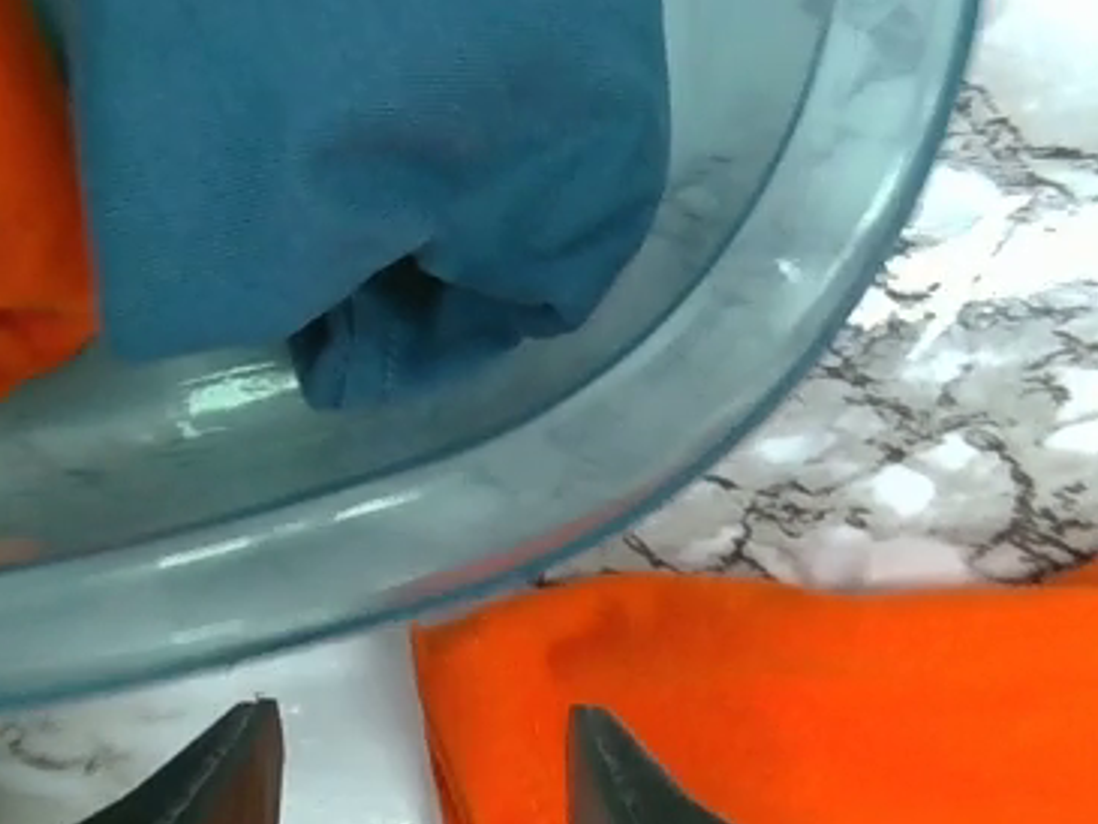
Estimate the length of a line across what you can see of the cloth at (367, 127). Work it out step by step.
True span: about 7.2 cm
Endpoints: (79, 127), (666, 127)
Apparent span = 666 - 79 = 587 px
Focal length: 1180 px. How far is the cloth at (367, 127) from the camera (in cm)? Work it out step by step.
Depth = focal length * true span / apparent span = 1180 * 7.2 / 587 = 14.5 cm
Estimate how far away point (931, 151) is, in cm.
12.2
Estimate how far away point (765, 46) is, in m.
0.193
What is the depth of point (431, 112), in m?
0.137
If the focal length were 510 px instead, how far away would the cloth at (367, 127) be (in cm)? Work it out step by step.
Depth = focal length * true span / apparent span = 510 * 7.2 / 587 = 6.3 cm
